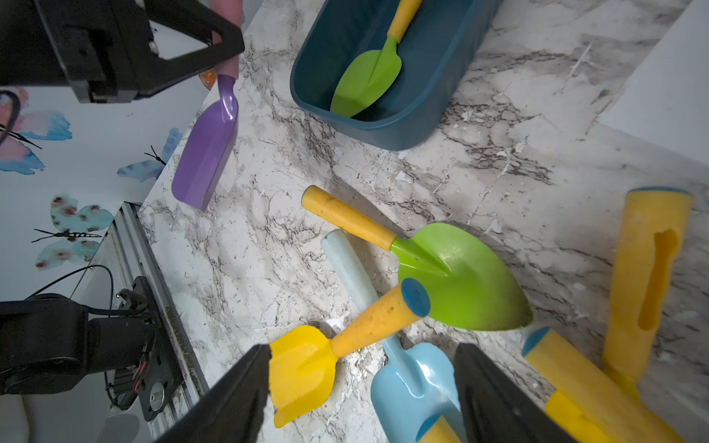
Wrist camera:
To bring the camera into contact with one of the green blade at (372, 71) or the shovel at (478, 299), which needs less travel?
The shovel
If the next step is grabbing the shovel, which way, right or left in the camera image, should the gripper head?
Right
Tearing strips off a print of this image starting at its top, which of the shovel or the green blade is torn away first?
The green blade
Judging sizes from this photo as if everything were the same distance away, would you underestimate or overestimate the size of the shovel relative to the green blade?
Overestimate
Would a gripper starting at the right edge of the image have more or less risk of hitting the shovel than one at the left edge?
More
Sweeping upward from the bottom border of the picture, would the green blade be reached before the shovel?
No
